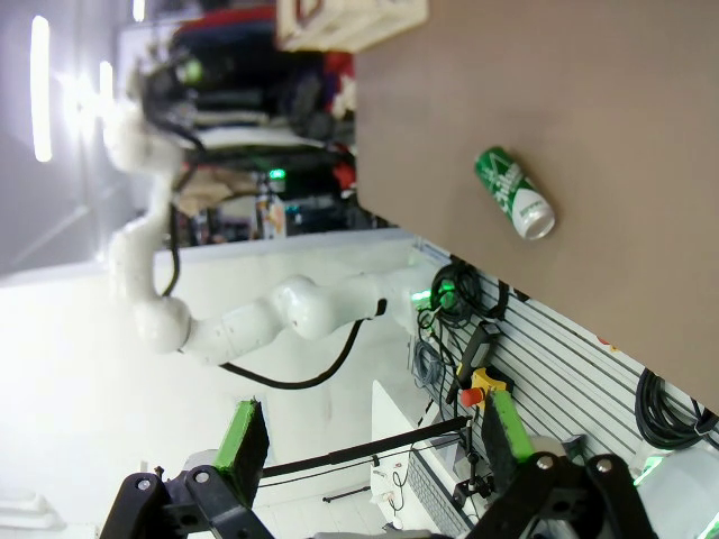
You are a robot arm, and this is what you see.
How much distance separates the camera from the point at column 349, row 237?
In camera coordinates, the point at column 349, row 237 has a depth of 160.9 cm.
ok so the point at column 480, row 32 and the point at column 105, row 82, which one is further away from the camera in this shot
When the point at column 480, row 32 and the point at column 105, row 82 are compared by camera distance, the farther is the point at column 105, row 82.
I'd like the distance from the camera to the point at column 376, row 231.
The point at column 376, row 231 is at a depth of 165.4 cm.
